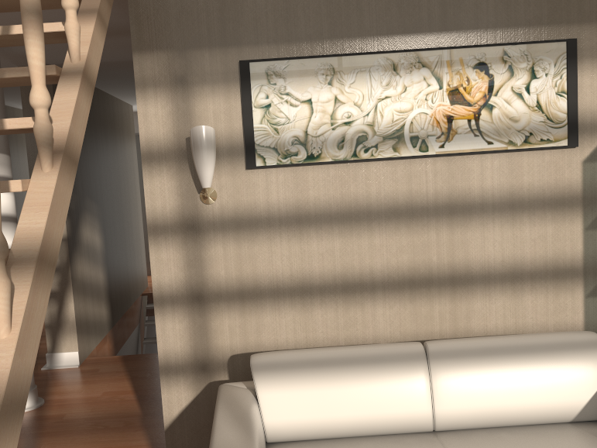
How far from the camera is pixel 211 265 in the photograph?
320 cm

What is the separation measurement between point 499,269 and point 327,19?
1.41 metres

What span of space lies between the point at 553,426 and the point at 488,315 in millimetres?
638

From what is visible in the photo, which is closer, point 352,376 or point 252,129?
point 352,376

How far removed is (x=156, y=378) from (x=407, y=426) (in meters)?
2.70

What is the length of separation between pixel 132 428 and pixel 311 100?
2268mm

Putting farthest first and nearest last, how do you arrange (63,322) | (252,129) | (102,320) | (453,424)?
(102,320) > (63,322) > (252,129) > (453,424)

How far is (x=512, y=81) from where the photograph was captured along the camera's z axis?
3.21 meters

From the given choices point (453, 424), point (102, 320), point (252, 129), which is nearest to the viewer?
point (453, 424)

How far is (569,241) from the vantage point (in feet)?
10.8

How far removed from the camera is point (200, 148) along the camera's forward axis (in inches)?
118

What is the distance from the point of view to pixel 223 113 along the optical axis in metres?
3.14

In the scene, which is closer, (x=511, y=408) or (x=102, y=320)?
(x=511, y=408)

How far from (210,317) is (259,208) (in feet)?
1.86

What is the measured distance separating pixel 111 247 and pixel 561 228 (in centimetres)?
486

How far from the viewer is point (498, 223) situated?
10.7 ft

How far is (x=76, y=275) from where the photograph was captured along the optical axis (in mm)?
5558

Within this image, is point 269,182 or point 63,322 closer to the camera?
point 269,182

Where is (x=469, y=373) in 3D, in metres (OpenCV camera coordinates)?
(0.70, 0.61, 2.83)

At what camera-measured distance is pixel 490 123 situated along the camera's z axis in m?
3.22

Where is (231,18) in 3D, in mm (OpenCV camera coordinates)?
(-305, -927, 3113)

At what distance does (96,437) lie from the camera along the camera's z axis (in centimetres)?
394

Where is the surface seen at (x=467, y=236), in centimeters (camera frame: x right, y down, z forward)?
(79, 6, 327)
